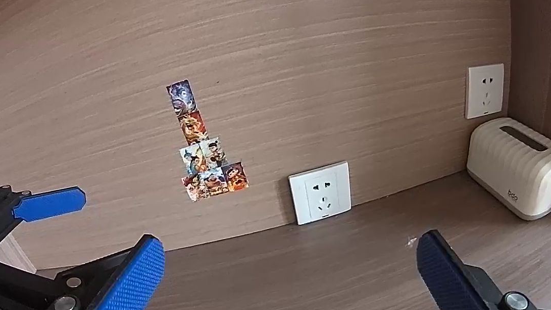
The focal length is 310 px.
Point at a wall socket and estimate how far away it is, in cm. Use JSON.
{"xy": [321, 192], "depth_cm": 43.7}
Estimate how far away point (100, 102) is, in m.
0.332
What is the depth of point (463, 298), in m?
0.074
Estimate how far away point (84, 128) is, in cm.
34.1
